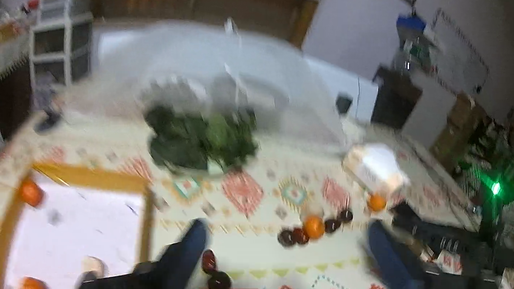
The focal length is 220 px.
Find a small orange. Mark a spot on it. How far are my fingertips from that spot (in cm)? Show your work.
Where the fingertips would meet: pixel (287, 218), depth: about 13.1 cm
Small orange: pixel (312, 224), depth: about 30.8 cm
Ahead = object depth - fingertip depth = 30.8 - 13.1 = 17.7 cm
Right of the fingertips: about 3.6 cm
Down from the fingertips: about 5.7 cm
Distance = sqrt(ahead^2 + right^2 + down^2) = sqrt(17.7^2 + 3.6^2 + 5.7^2) = 18.9 cm
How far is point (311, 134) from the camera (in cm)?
51.1
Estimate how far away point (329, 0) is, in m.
1.161
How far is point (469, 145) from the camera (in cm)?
234.5
